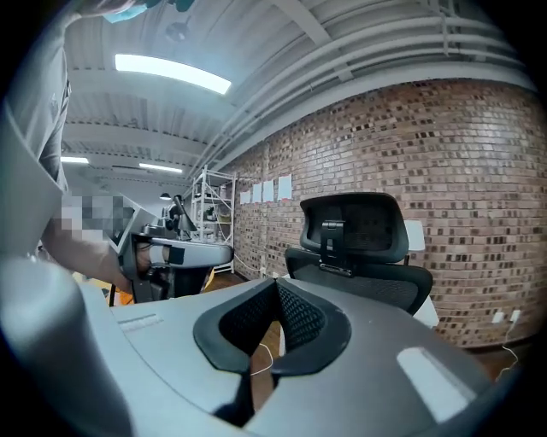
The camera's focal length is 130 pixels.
how far apart the surface at 215,285 and the spot at pixel 358,247
(in cm)
Answer:
210.1
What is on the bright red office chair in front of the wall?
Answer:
The office chair is black, not red.
Which one is farther, camera-wise: the spot at pixel 358,247 or the surface at 318,166?
Answer:
surface at 318,166
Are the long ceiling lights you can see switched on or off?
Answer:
The ceiling lights are switched on.
Relative to the camera, is the surface at 215,285 nearer than the surface at 382,164?
Answer:
No.
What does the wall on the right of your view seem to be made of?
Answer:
Brick
How far apart are the surface at 347,175 and the surface at 343,114 in real space, point to point (cm)?
Answer:
64.0
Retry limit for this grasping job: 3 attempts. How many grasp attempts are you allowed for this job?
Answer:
You are allowed 3 attempts.
